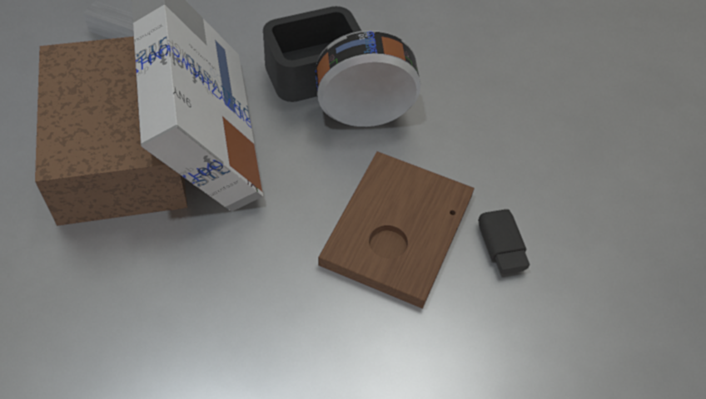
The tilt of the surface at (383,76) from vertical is 0 degrees.
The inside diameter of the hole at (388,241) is 30 mm.
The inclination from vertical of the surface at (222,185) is 0 degrees.
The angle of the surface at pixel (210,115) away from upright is 30 degrees.
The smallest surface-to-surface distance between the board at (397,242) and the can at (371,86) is 34 mm.
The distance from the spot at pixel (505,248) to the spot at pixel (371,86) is 167 mm.
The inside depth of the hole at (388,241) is 8 mm.
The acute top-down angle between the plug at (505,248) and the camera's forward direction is 17 degrees.
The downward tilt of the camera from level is 55 degrees.
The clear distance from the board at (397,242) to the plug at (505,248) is 12 mm.
